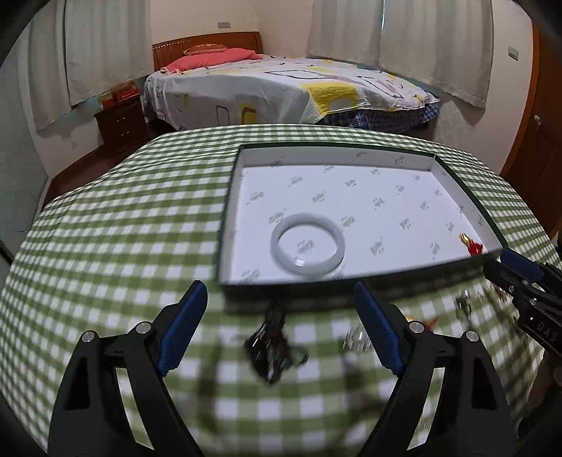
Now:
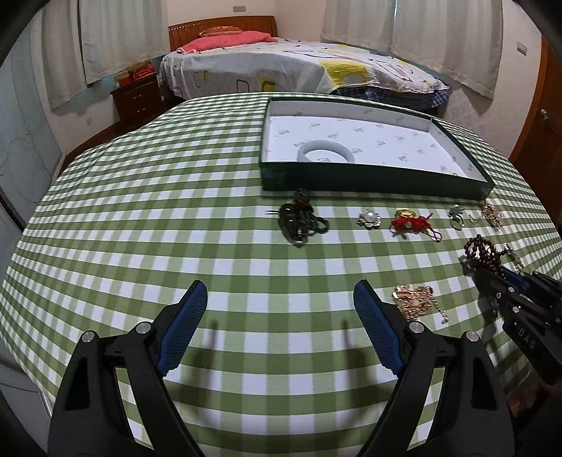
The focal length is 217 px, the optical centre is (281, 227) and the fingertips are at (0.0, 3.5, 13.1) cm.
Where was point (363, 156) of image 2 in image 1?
[356, 233]
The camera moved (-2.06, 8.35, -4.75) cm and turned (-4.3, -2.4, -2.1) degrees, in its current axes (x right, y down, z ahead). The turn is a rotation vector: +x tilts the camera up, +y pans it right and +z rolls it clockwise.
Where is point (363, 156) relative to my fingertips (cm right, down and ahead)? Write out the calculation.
In image 1: (356, 233)
Lens distortion: too large to triangulate
Depth by eye: about 26.1 cm
Right of the camera: about 10.8 cm
Down from the camera: about -9.2 cm
From the fingertips = (right, down, depth) - fingertips = (10.8, -9.2, 26.1) - (0.0, 3.5, 13.1) = (10.8, -12.7, 13.0) cm
Is that point where the fingertips would close? no
